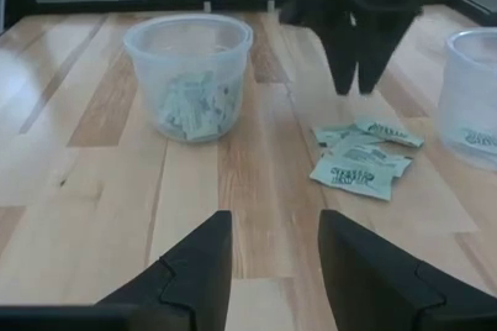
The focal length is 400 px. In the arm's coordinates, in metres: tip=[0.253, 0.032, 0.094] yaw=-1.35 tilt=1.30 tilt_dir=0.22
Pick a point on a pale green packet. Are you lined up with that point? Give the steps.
Pale green packet: pixel (364, 179)
Spot straight below the gripper: below the picture
Gap right in the picture ≈ 0.088 m
Gap up in the picture ≈ 0.162 m
Picture right, in the arm's axes = (cos(yaw), sin(yaw)) = (cos(-1.35), sin(-1.35)) = (0.219, -0.976)
Picture up, in the arm's axes = (-sin(yaw), cos(yaw)) = (0.976, 0.219)
Move = gap right × picture right + gap up × picture up = 0.088 × (0.219, -0.976) + 0.162 × (0.976, 0.219) = (0.177, -0.050) m
Target = tip + move = (0.253, 0.032) + (0.177, -0.050) = (0.430, -0.018) m
Distance to move = √(0.177² + (-0.050)²) = 0.184 m
Lined up (within 0.02 m)? 0.184 ≥ 0.02, so no
